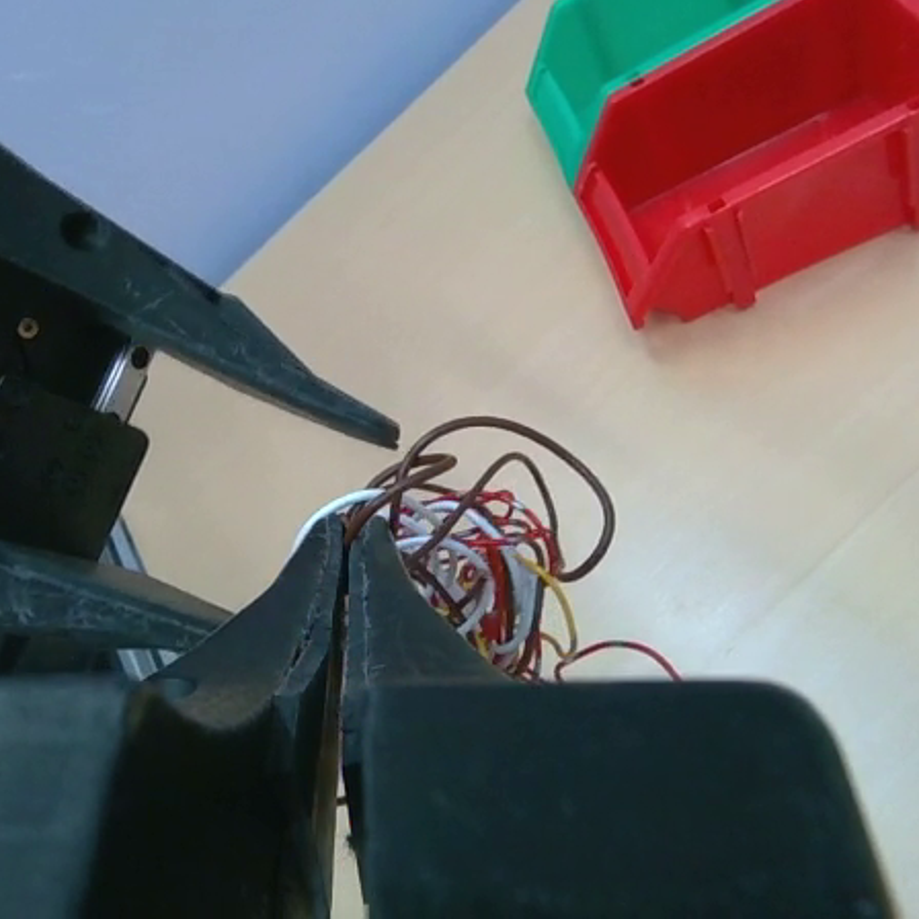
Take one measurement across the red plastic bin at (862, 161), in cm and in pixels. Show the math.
Actual size ≈ 12.9 cm
Opposite edges: (730, 30), (849, 246)
Size in pixels = sqrt((849 - 730)^2 + (246 - 30)^2) = 247 px
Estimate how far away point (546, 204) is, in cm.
54.6
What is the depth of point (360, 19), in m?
0.690
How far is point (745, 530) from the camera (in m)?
0.365
